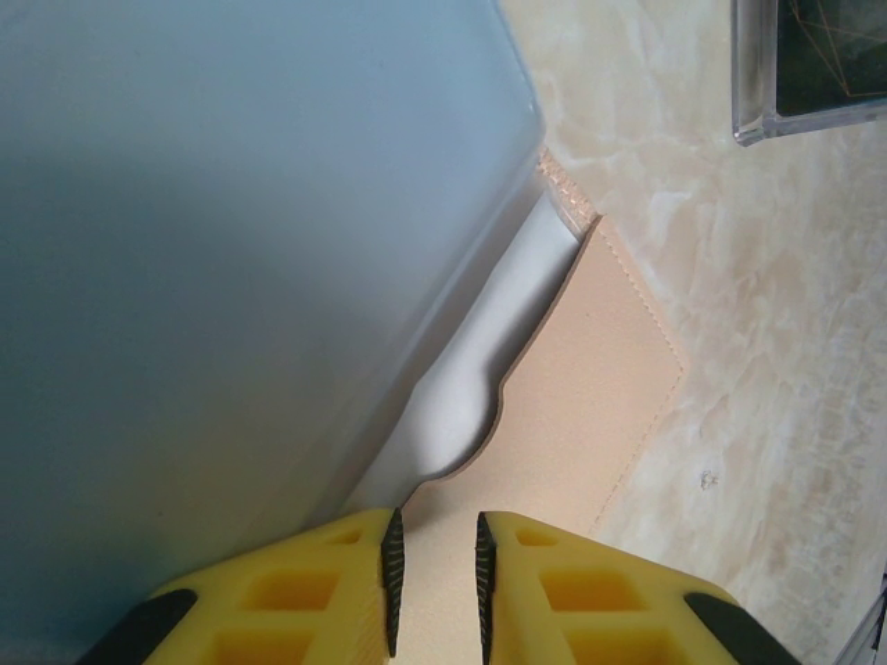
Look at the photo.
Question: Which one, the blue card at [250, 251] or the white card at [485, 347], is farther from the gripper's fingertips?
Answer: the blue card

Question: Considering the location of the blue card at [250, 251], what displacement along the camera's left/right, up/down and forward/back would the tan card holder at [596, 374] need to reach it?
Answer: left: 6.4 cm, up: 2.1 cm, back: 5.9 cm

